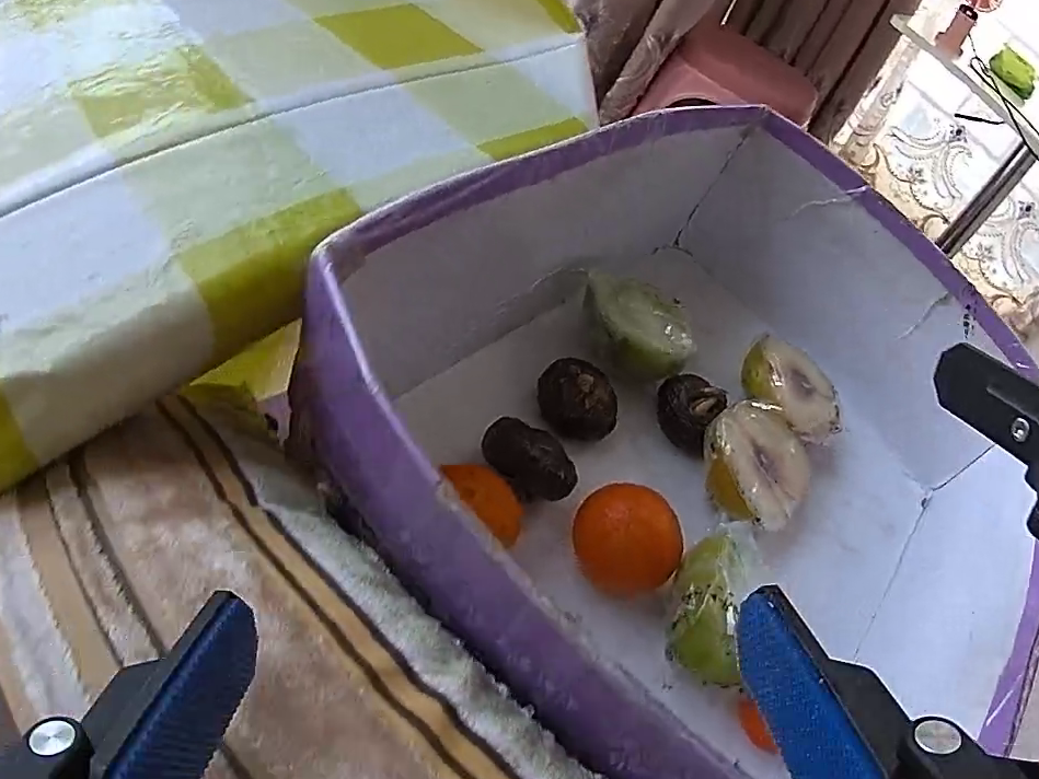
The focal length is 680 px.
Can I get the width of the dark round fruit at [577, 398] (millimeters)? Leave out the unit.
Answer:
36
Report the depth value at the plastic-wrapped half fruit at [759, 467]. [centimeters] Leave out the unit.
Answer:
29.7
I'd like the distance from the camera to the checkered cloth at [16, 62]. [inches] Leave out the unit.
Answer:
7.5
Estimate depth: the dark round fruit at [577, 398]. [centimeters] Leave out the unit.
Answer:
29.6
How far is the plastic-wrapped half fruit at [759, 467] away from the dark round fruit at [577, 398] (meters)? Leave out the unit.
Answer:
0.092
